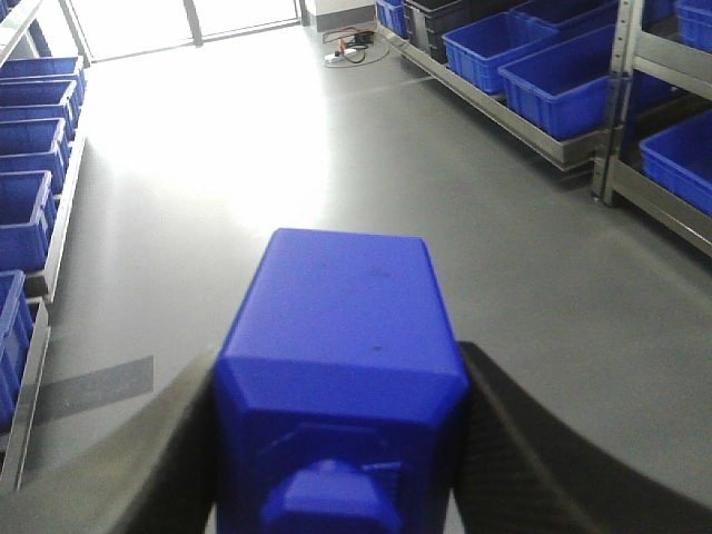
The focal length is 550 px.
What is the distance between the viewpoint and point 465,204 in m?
1.984

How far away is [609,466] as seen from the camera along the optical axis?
0.077 m

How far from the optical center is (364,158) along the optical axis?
2376 millimetres

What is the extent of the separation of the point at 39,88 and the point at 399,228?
5.940 feet

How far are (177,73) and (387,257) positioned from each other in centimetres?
387.8

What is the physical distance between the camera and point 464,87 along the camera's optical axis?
7.744 feet

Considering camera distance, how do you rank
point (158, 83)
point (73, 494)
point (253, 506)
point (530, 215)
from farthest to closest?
point (158, 83), point (530, 215), point (253, 506), point (73, 494)

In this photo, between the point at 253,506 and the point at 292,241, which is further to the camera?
the point at 292,241

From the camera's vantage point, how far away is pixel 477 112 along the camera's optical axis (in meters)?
2.536

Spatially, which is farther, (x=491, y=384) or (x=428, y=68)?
(x=428, y=68)

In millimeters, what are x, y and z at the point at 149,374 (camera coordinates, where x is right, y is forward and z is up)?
(-534, 1513, -359)

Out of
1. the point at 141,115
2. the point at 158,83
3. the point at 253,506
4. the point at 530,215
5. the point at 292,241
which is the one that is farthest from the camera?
the point at 158,83

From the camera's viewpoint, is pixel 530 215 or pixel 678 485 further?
pixel 530 215

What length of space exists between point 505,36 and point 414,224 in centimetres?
109.0

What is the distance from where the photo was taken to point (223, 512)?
0.099m

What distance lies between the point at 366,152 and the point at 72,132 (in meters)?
1.275

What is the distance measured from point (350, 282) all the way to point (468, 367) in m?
0.035

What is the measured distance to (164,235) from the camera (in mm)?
2094

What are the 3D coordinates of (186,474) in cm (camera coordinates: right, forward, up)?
(-2.4, 8.6, -3.6)

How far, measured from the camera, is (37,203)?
1.626 m

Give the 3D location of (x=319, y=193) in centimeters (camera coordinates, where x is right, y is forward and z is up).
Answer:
(-9.8, 219.3, 20.3)

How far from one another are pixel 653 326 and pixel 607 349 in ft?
0.482

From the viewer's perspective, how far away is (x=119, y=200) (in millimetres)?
2363
